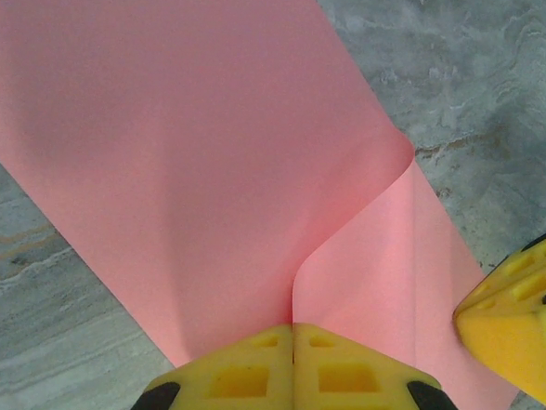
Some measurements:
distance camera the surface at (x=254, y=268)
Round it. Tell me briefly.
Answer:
Depth: 10 centimeters.
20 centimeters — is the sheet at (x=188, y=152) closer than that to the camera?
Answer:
Yep.
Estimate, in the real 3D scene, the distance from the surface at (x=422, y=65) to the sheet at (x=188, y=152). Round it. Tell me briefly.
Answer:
My estimate is 9 centimeters.
